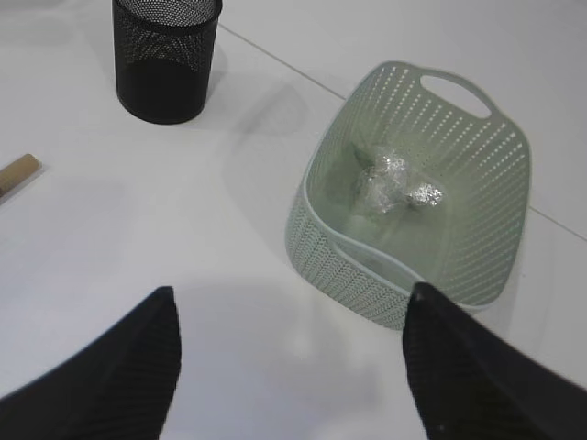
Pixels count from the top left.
Quick one: lateral offset from the jaws to the basket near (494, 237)? Roughly is fine. Tell me briefly. -> 0.16 m to the right.
Sideways distance, fingertips to the glue stick? Roughly is fine. Reply in plain English. -> 0.19 m to the left to line up with the glue stick.
What's the remaining forward stroke to the basket? Roughly is fine. Tell me briefly. -> 0.20 m from the fingertips.
is the pen holder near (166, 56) more right than the gripper fingers -> No
What's the distance to the crumpled plastic sheet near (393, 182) from the camera position? Roughly is fine. Tell me briefly. -> The crumpled plastic sheet sits about 0.38 m away.
